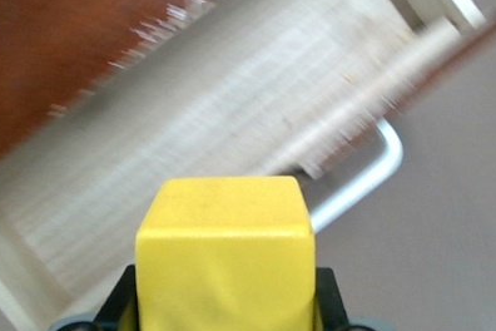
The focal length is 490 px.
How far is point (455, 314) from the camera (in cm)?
45.4
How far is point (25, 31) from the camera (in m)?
0.234
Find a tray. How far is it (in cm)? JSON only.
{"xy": [211, 141], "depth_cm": 32.1}
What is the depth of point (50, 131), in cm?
31.7
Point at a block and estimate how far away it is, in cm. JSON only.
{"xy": [223, 296], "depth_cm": 13.6}
